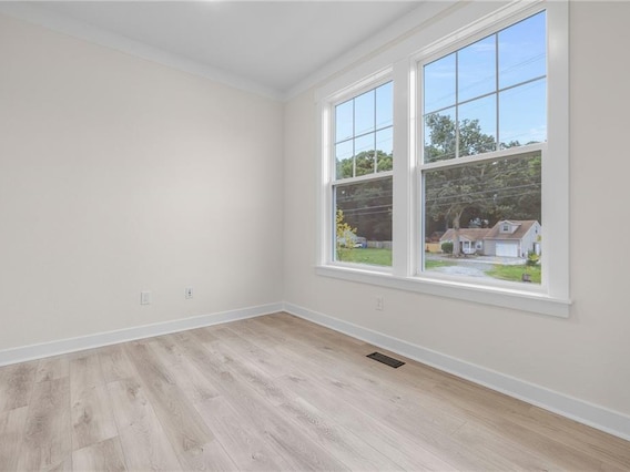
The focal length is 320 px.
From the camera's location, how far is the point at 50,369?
2389 mm

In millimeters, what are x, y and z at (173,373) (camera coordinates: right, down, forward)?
(-1054, 1029, 2354)

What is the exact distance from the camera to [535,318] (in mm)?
2001

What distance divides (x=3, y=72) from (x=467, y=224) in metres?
3.79

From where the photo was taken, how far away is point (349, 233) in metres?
3.49

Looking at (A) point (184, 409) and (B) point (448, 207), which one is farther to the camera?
(B) point (448, 207)

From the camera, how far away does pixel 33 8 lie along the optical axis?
252 centimetres

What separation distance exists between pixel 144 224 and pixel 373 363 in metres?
2.50

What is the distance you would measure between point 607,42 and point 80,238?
392 centimetres

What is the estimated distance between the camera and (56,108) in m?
2.65

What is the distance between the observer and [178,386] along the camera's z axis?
217 cm

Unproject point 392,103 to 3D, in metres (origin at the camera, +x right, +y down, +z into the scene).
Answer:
(0.70, -1.21, 2.94)

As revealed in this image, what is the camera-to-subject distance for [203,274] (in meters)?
3.52

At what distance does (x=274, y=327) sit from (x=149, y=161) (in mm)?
2151

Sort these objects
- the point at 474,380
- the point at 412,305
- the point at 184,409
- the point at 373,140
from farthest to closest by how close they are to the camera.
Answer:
1. the point at 373,140
2. the point at 412,305
3. the point at 474,380
4. the point at 184,409

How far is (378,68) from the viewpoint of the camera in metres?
2.94

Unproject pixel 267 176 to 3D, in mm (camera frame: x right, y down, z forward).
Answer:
(-601, -752, 4051)

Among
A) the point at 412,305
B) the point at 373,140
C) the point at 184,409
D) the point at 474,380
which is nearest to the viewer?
the point at 184,409

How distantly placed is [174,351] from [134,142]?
2004 mm

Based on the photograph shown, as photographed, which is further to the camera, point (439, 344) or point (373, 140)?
point (373, 140)

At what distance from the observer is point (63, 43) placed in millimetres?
2682

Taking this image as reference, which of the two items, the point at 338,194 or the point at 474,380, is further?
the point at 338,194

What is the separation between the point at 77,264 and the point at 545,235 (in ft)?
11.8
